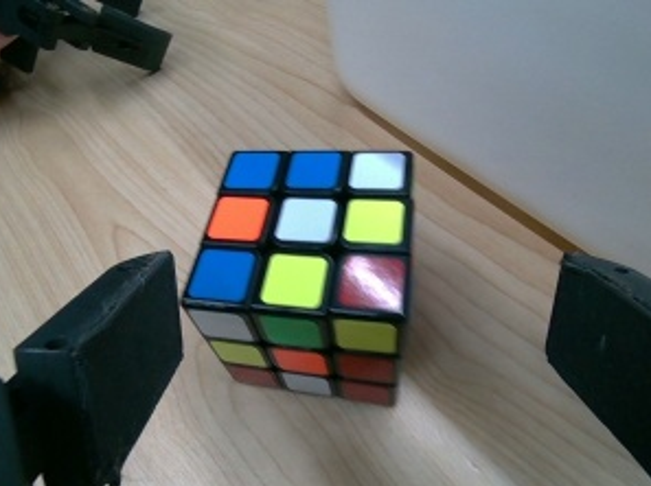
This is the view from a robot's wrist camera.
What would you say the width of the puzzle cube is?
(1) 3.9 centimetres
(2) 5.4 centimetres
(2)
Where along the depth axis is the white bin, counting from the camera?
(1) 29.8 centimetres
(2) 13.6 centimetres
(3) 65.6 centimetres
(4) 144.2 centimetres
(2)
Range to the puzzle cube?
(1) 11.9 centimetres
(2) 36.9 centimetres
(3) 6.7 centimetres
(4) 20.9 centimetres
(1)
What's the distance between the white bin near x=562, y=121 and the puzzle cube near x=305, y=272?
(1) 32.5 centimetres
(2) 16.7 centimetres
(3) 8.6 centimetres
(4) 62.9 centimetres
(3)
